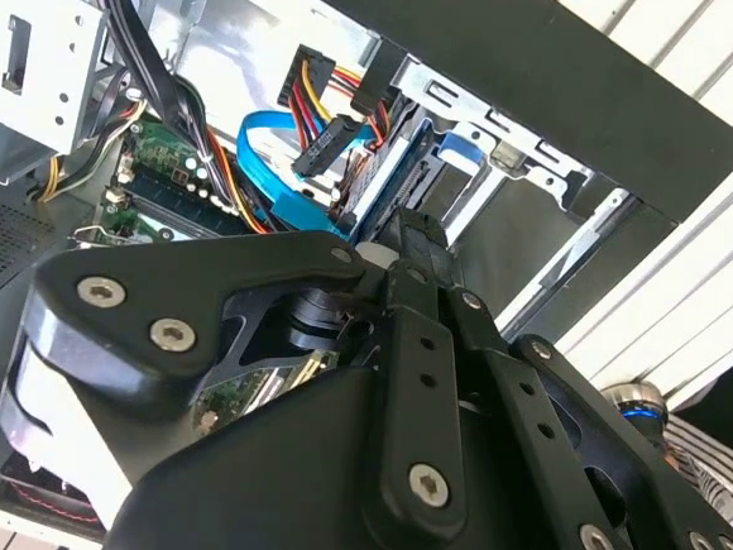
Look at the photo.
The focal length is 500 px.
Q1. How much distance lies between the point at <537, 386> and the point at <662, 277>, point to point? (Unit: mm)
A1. 363

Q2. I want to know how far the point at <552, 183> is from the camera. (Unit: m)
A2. 0.197

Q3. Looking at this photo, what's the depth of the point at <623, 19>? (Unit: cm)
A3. 30.7

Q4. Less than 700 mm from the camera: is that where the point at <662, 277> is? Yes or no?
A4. yes

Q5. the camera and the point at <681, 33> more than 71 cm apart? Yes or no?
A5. no

